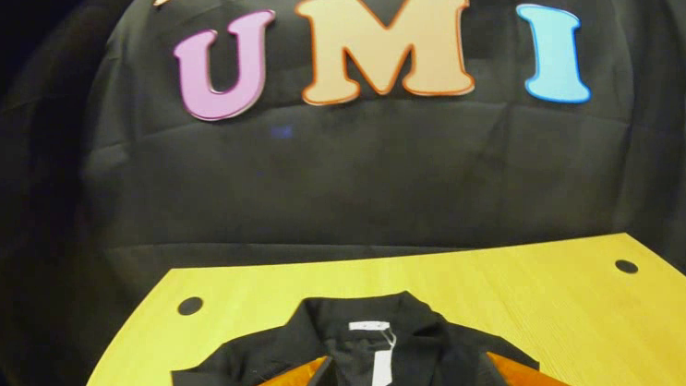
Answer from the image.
**Question:** Let me know the depth of the yellow table near <597, 318>. I need it in centimeters.
**Answer:** 25.2

**Question:** Compute the norm of the vector from the yellow table near <597, 318> to the spot at pixel <404, 309>. I need it in centimeters.
**Answer:** 28.6

**Question:** the camera and the spot at pixel <619, 304> less than 65 cm apart?
**Answer:** Yes.

**Question:** If I'm looking through this camera, how far away is the spot at pixel <281, 159>, in centimeters?
**Answer:** 65.3

**Question:** Find the distance between the spot at pixel <252, 126> and the camera. I need it in centimeters.
**Answer:** 64.6

**Question:** Roughly how far is the spot at pixel <222, 182> from the spot at pixel <240, 211> in the actual scene, in centimeters?
**Answer:** 9.4

**Question:** State how much farther from the camera the spot at pixel <486, 67> is than the spot at pixel <404, 309>. I need it in centimeters.
**Answer:** 17.1

**Question:** Give the 3D distance separating the spot at pixel <486, 67> and the spot at pixel <281, 159>. I need it in centimeters.
**Answer:** 49.0

